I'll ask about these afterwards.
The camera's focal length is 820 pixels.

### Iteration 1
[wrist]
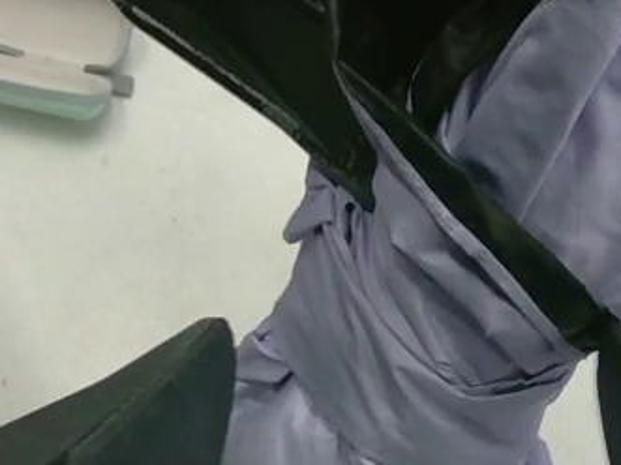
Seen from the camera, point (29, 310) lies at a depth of 0.579 m.

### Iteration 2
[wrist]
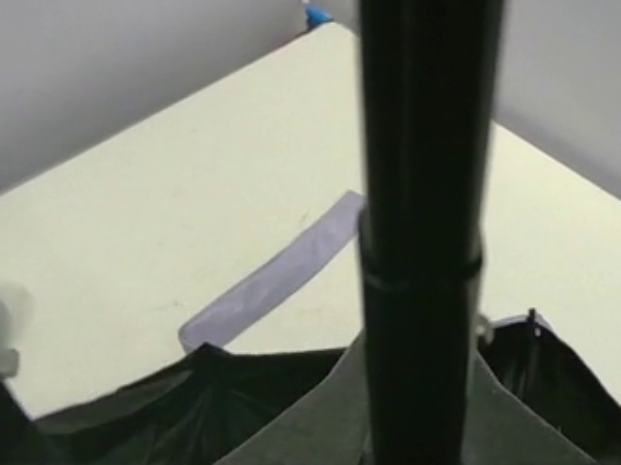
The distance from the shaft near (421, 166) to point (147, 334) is 0.538 m.
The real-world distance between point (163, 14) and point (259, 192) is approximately 0.210 m.
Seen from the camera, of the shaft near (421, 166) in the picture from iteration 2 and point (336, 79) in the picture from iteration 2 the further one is point (336, 79) in the picture from iteration 2.
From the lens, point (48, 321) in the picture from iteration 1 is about 0.576 m away.
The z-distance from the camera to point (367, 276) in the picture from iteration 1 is 0.148 m.
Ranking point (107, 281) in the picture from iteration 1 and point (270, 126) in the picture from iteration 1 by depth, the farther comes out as point (270, 126) in the picture from iteration 1.
